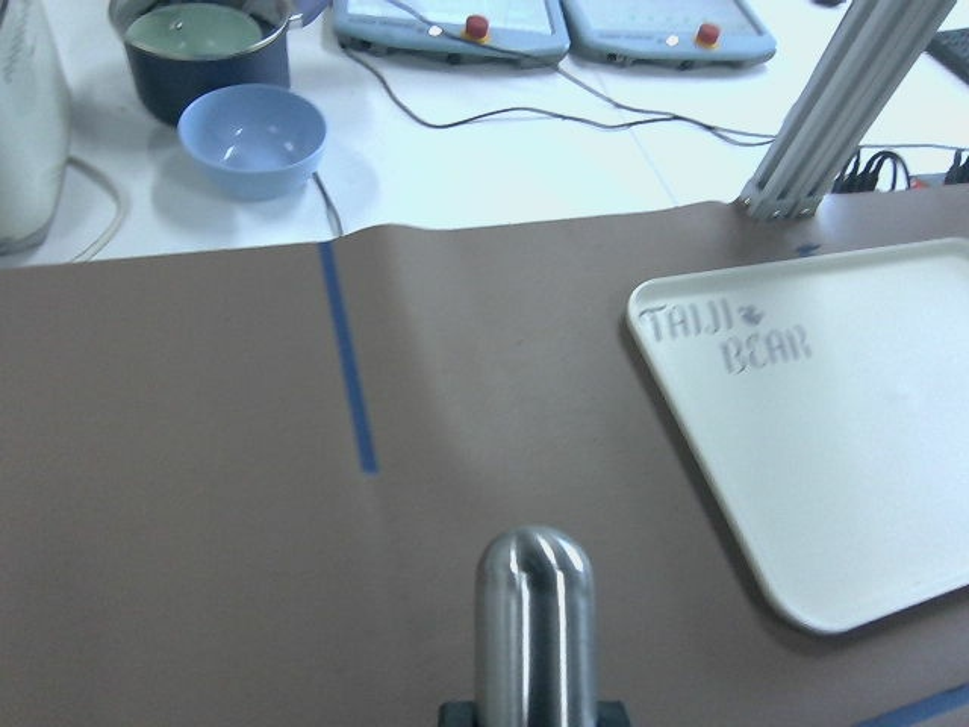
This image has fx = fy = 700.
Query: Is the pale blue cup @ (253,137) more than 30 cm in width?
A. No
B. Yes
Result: A. No
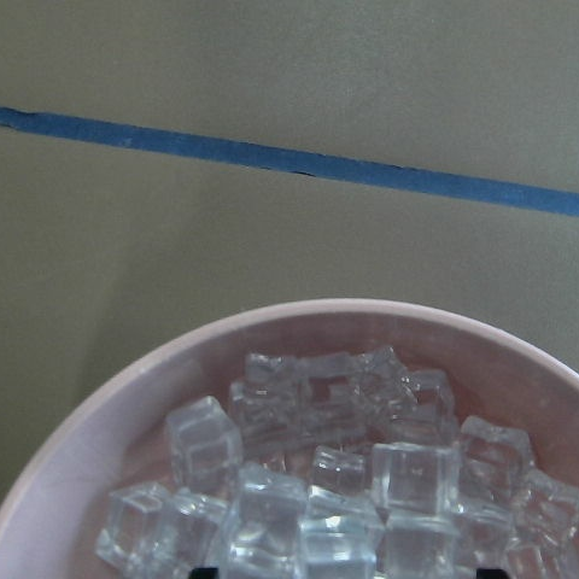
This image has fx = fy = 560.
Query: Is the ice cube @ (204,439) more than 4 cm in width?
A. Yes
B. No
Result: B. No
